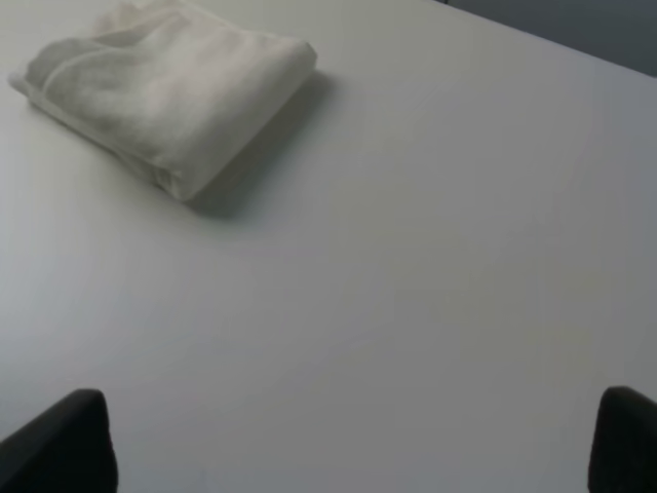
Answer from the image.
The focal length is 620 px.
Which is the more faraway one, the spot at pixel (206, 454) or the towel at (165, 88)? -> The towel at (165, 88) is farther.
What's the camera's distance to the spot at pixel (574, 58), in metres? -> Roughly 0.605 m from the viewpoint.
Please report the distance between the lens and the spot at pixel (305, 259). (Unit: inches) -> Depth: 18.7 in.
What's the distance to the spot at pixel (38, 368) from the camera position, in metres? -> It's roughly 0.424 m from the lens.
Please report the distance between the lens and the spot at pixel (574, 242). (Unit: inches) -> Somewhere near 19.3 in.
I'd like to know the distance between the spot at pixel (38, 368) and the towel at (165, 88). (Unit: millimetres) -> About 229 mm apart.
